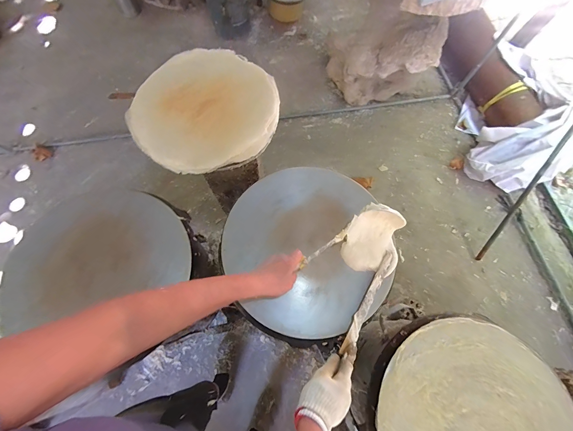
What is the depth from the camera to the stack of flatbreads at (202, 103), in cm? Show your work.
Edges: (124, 114), (279, 114)
Actual size across the view ≈ 42.3 cm
Size in pixels = 279 - 124 = 155 px
Focal length ≈ 270 px
Depth = focal length * actual size / size in pixels = 270 * 42.3 / 155 = 73.7 cm
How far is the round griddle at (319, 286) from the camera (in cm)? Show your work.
Edges: (299, 166), (299, 346)
Actual size across the view ≈ 40.3 cm
Size in pixels = 346 - 166 = 180 px
Depth = focal length * actual size / size in pixels = 270 * 40.3 / 180 = 60.5 cm
